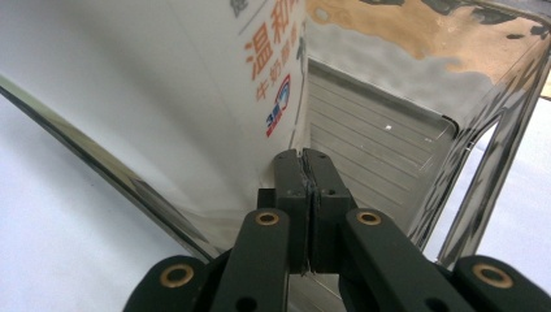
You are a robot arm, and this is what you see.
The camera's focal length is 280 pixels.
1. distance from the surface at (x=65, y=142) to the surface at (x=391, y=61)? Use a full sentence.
Taking depth into account, the surface at (x=65, y=142) and the surface at (x=391, y=61) are 17.6 cm apart.
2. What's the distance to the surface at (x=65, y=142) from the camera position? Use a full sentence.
Measured from the camera, the surface at (x=65, y=142) is 11.0 cm away.
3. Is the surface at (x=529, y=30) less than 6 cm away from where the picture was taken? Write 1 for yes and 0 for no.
0
